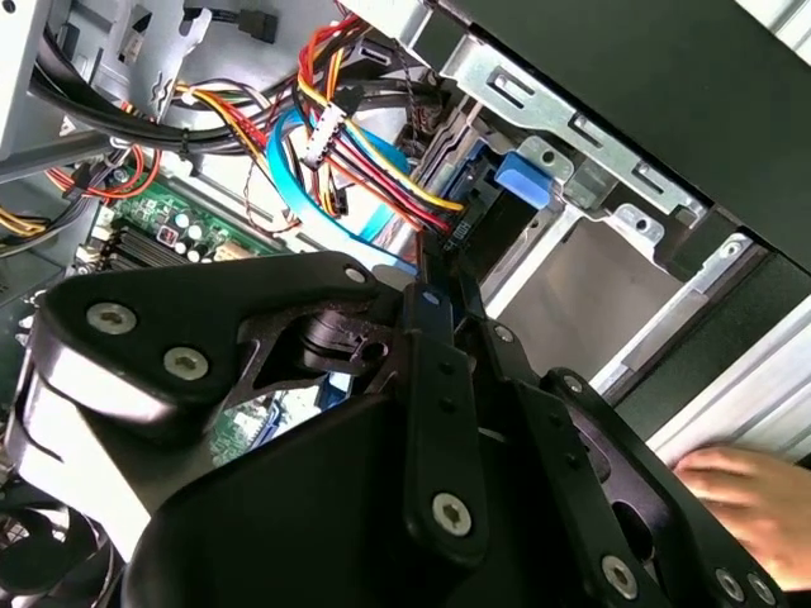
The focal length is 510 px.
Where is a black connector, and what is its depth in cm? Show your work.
Pixel: (257, 24)
Opposite edges: (238, 19), (277, 31)
Span in pixels = √((277 - 238)² + (31 - 19)²) = 41 px
Physical span ≈ 2.1 cm
Depth = focal length × physical span / span in pixels = 510 × 2.1 / 41 = 26.1 cm
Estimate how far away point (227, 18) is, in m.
0.26
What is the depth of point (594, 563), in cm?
6.6
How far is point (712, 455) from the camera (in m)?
0.36
